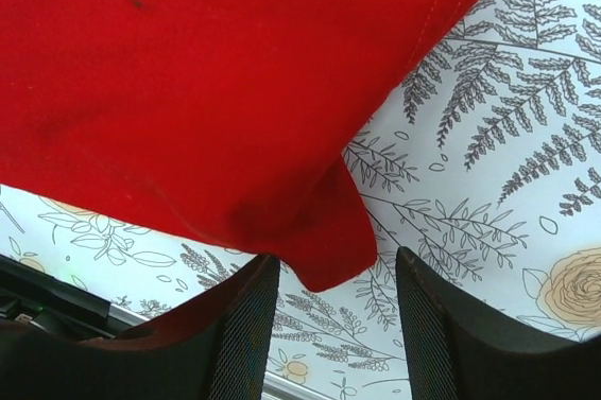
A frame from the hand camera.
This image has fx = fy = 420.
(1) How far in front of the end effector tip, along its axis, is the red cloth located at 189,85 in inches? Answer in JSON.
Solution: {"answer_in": 1.4}
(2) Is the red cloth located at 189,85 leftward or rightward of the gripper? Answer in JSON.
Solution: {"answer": "left"}
